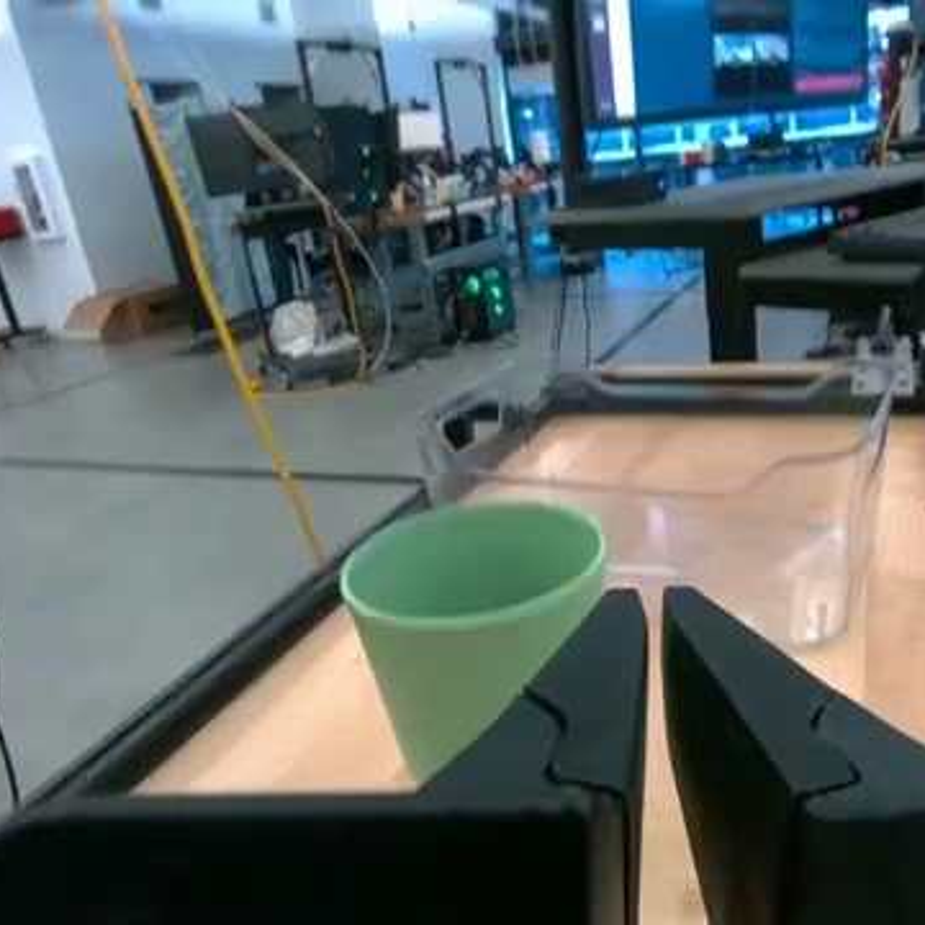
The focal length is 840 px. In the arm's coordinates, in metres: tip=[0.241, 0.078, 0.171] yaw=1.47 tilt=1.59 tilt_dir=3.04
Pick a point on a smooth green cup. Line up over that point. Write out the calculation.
Smooth green cup: at (476, 581)
Spot straight below the gripper: below the image
Error right in the image ≈ -0.055 m
Error up in the image ≈ 0.188 m
Image right, in the arm's axes = (cos(yaw), sin(yaw)) = (cos(1.47), sin(1.47)) = (0.101, 0.995)
Image up, in the arm's axes = (-sin(yaw), cos(yaw)) = (-0.995, 0.101)
Move = error right * image right + error up * image up = -0.055 * (0.101, 0.995) + 0.188 * (-0.995, 0.101) = (-0.193, -0.036) m
Goal = tip + move = (0.241, 0.078) + (-0.193, -0.036) = (0.048, 0.042) m
Length of the move = sqrt((-0.193)^2 + (-0.036)^2) = 0.196 m
Already lined up (within 0.02 m)? 0.196 >= 0.02, so no
